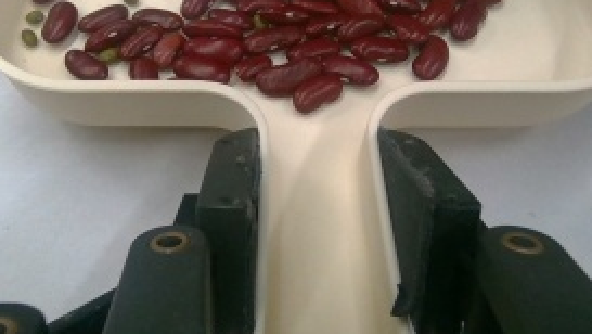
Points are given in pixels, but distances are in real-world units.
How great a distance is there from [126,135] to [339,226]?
67 mm

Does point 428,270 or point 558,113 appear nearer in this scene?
point 428,270

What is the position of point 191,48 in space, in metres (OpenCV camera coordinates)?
(-0.028, -0.032, 0.125)

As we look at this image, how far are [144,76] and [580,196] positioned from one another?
0.389 feet

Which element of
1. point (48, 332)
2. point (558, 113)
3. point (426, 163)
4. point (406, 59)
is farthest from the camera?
point (406, 59)

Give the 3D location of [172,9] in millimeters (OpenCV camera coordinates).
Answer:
(-39, -50, 147)

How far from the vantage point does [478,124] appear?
0.12m

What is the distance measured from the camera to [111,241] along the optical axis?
11.9 centimetres

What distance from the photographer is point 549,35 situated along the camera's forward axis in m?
0.14

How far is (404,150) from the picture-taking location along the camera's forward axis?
0.09 meters

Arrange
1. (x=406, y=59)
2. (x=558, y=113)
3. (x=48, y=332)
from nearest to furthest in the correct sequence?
1. (x=48, y=332)
2. (x=558, y=113)
3. (x=406, y=59)

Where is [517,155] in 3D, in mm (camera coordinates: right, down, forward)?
(61, -3, 133)

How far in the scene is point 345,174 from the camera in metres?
0.11

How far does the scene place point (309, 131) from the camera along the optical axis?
0.12 metres

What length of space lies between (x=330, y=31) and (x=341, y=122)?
0.098 ft

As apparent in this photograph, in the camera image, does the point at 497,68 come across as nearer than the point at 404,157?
No

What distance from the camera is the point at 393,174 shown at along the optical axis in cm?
8.8

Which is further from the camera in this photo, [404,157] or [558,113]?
[558,113]

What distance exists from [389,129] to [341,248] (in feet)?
0.09

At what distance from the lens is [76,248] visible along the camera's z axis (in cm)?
11.8

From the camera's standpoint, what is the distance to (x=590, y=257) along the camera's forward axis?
122 mm

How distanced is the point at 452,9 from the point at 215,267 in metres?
0.11

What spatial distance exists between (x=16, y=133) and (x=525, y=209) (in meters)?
0.14
